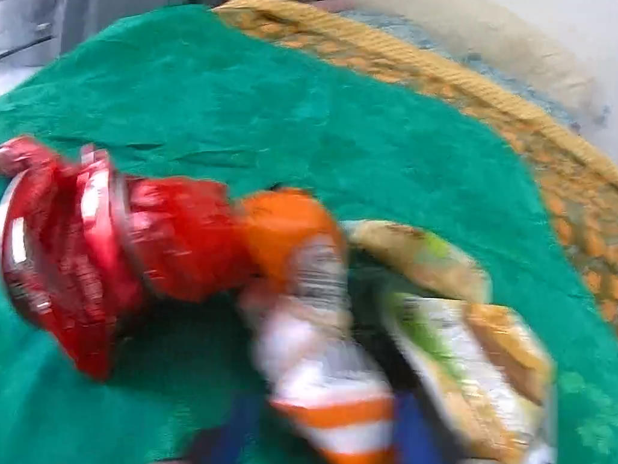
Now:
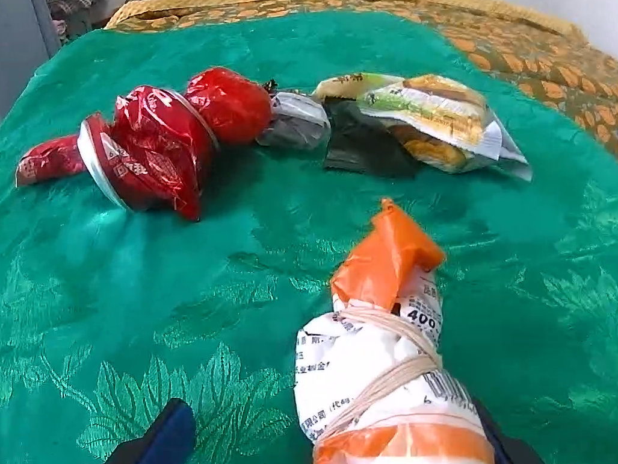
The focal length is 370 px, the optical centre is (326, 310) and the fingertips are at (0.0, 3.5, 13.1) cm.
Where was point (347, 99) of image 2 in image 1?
[387, 266]
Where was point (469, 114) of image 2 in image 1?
[519, 428]
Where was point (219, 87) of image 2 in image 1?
[171, 218]
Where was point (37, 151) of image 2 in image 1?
[18, 145]
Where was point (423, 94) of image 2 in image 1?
[476, 355]
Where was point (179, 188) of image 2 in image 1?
[80, 336]
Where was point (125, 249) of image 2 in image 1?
[18, 372]
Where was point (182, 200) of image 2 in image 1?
[81, 354]
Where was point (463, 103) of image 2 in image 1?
[519, 398]
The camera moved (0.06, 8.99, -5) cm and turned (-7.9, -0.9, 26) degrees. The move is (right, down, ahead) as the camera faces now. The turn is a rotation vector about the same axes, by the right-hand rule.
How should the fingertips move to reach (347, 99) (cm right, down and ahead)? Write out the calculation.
Same point in image 1: (387, 266)
Lens distortion: too large to triangulate
Estimated depth ≈ 23.8 cm
Right of the camera ≈ 1.6 cm
Down from the camera ≈ -15.4 cm
From the fingertips = (right, down, depth) - fingertips = (1.6, -15.4, 23.8) - (0.0, 3.5, 13.1) = (1.6, -18.9, 10.7) cm
Would closing now pinch that exact spot? no
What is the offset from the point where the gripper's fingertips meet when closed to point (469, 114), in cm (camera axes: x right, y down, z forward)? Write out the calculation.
Same point in image 1: (519, 428)
Lens distortion: too large to triangulate
Estimated depth ≈ 15.7 cm
Right of the camera ≈ 7.2 cm
Down from the camera ≈ -9.9 cm
From the fingertips = (right, down, depth) - fingertips = (7.2, -9.9, 15.7) - (0.0, 3.5, 13.1) = (7.2, -13.4, 2.6) cm
Would closing now pinch that exact spot? no
